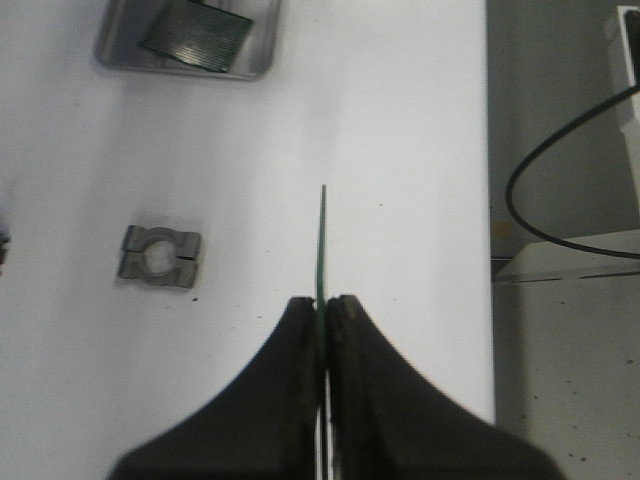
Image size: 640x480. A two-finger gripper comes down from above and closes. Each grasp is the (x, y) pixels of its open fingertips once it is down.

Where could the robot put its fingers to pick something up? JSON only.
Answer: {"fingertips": [[156, 302], [168, 215]]}

